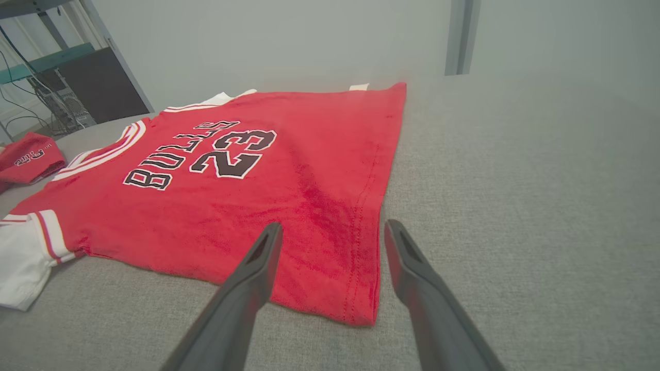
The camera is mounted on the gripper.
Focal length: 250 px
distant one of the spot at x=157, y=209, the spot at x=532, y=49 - the spot at x=532, y=49
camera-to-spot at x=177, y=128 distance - 38cm
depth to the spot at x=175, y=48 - 75cm
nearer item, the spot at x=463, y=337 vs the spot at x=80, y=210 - the spot at x=463, y=337
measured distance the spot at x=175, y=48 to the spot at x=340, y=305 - 92cm
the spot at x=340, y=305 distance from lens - 15cm
